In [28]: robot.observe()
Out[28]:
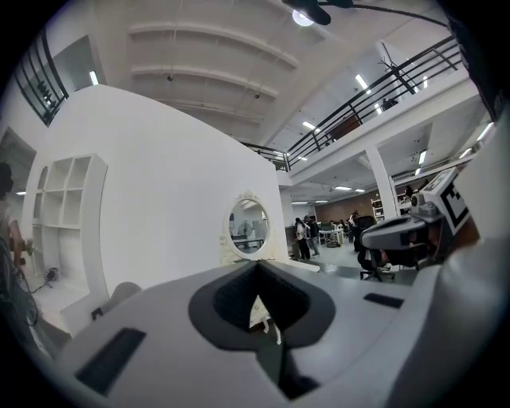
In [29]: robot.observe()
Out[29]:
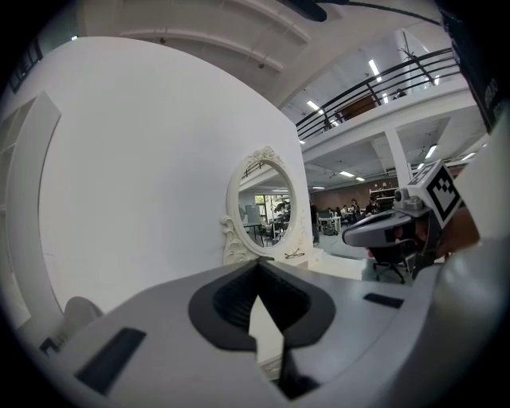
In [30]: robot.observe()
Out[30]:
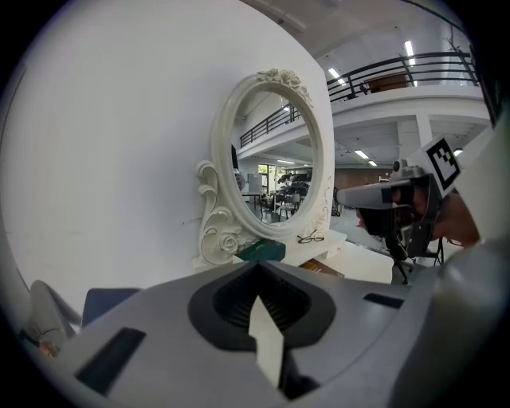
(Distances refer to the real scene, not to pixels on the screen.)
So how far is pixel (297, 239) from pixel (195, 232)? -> Roughly 0.44 m.
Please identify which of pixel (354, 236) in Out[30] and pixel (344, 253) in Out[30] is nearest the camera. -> It looks like pixel (344, 253) in Out[30] is nearer.
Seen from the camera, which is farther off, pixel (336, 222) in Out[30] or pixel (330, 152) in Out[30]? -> The more distant is pixel (336, 222) in Out[30].
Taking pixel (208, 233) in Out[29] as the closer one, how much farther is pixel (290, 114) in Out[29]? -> Roughly 4.13 m farther from the camera.
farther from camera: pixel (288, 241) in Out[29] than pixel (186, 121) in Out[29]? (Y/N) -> Y.
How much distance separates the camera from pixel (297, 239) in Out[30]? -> It's 0.54 m away.
